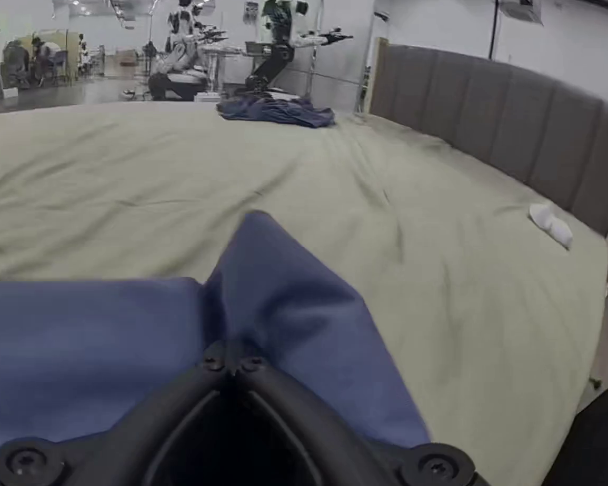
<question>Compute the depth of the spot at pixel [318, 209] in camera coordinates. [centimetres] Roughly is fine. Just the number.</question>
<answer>33</answer>
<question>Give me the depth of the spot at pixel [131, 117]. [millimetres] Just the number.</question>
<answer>574</answer>
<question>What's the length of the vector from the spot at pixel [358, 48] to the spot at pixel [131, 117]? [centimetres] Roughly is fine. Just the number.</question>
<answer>269</answer>
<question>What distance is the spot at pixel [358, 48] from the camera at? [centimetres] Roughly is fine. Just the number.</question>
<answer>251</answer>
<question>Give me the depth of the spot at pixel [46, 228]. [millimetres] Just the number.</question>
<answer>189</answer>
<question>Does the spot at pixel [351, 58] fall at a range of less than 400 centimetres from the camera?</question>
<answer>Yes.</answer>
